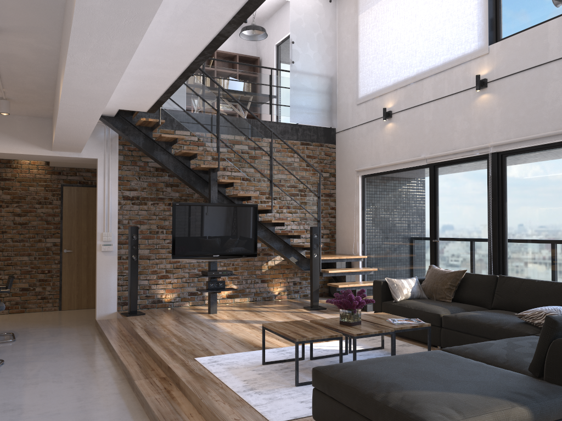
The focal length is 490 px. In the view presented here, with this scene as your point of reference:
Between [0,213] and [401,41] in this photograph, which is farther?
[0,213]

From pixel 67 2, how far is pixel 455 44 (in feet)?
15.6

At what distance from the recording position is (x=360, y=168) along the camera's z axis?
7.92 meters

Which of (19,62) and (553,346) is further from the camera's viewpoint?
(19,62)

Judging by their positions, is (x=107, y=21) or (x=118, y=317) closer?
(x=107, y=21)

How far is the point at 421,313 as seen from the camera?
16.0ft

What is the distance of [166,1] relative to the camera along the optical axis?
126 inches

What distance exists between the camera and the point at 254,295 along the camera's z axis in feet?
25.7

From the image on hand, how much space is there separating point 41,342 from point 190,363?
2664 millimetres

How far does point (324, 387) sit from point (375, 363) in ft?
1.10

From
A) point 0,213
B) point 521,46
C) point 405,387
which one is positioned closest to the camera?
point 405,387

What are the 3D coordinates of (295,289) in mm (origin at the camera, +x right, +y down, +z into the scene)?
(244, 1205, 8166)

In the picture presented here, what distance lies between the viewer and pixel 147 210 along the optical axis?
7113mm

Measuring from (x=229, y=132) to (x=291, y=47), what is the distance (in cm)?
241

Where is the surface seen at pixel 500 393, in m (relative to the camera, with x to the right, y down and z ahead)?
(1.06, 0.85, 2.34)

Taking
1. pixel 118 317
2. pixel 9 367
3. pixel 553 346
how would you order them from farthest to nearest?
1. pixel 118 317
2. pixel 9 367
3. pixel 553 346

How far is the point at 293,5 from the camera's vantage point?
323 inches

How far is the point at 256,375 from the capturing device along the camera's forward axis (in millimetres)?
3854

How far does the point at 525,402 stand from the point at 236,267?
5716 millimetres

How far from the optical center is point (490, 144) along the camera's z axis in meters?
5.57

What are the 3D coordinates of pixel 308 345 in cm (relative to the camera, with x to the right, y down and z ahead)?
(27, 127, 486)

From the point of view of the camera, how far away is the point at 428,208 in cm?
661

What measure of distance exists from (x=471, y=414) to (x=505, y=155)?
13.4 feet
